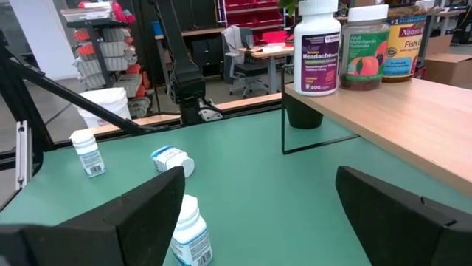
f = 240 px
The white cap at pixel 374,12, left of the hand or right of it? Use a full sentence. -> The lateral correction needed for the white cap at pixel 374,12 is to the right.
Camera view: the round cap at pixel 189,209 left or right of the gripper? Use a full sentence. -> The round cap at pixel 189,209 is positioned to the gripper's left.
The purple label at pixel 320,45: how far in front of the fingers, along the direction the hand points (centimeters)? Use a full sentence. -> Along the tool axis, the purple label at pixel 320,45 sits beyond the tool tip by 24.6 centimeters.
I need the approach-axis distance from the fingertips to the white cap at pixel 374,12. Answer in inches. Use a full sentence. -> The fingertips would draw level with the white cap at pixel 374,12 after a forward move of 10.3 inches.
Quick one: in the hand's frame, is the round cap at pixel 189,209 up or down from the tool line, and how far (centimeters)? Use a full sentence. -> In the gripper's own frame, the vertical correction needed to align with the round cap at pixel 189,209 is 11.0 centimeters down.
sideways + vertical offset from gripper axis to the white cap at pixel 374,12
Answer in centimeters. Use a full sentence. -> To line the gripper up with the white cap at pixel 374,12 in its own frame, it should move 17.4 centimeters right and 9.7 centimeters up.
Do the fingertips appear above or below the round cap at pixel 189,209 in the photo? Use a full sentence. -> In the photo, the fingertips are above the round cap at pixel 189,209.
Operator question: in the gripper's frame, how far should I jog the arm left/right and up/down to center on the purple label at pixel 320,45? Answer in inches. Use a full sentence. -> In the gripper frame, pointing the fingers straight at the purple label at pixel 320,45 calls for a shift of 4.0 inches right and 2.1 inches up.
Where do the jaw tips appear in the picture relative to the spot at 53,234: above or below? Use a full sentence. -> In the picture, the jaw tips are above the spot at 53,234.
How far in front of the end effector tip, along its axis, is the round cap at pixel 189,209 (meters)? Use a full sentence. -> The forward distance from the fingertips along the gripper's pointing direction to the round cap at pixel 189,209 is 0.114 meters.
